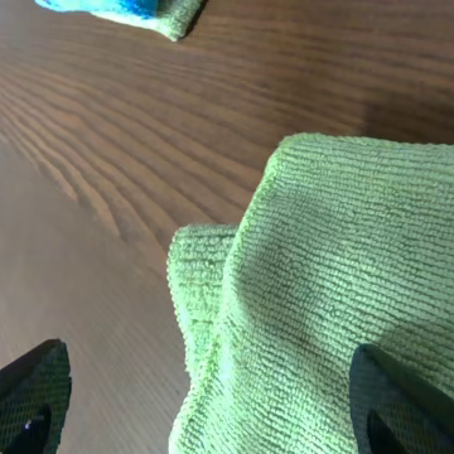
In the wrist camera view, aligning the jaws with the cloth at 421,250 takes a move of 2.1 inches right and 1.0 inches up.
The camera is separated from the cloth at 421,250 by 3.9 inches.
